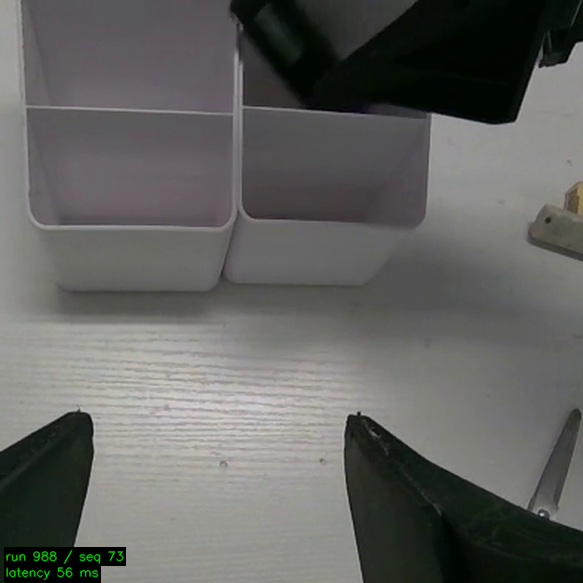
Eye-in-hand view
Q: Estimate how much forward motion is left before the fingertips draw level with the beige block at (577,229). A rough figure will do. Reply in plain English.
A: I'd say 22 centimeters.
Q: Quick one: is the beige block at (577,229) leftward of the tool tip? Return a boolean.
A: false
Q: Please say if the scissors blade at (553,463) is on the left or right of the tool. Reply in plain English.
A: The scissors blade at (553,463)? right.
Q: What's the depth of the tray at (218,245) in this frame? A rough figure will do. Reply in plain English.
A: Maybe 28 centimeters.
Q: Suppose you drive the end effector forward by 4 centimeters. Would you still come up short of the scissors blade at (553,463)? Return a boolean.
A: true
